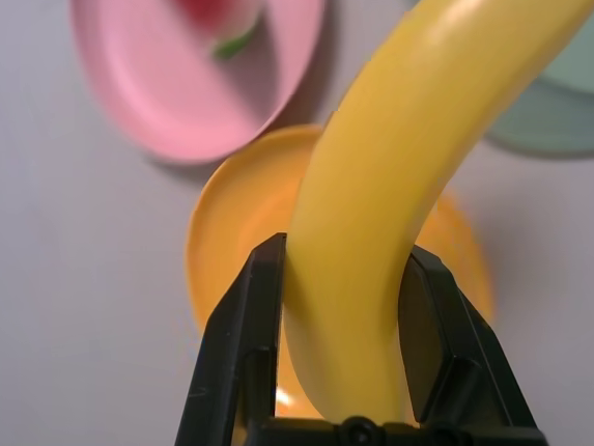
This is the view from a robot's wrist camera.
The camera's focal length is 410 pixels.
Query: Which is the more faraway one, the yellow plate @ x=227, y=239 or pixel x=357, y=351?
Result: the yellow plate @ x=227, y=239
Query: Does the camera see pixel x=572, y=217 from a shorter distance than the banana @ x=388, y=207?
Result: no
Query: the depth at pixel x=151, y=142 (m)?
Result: 0.294 m
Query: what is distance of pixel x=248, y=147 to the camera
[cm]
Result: 25.5 cm
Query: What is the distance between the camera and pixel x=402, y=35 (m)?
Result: 0.095 m
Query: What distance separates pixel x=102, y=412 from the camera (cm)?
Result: 39.0 cm
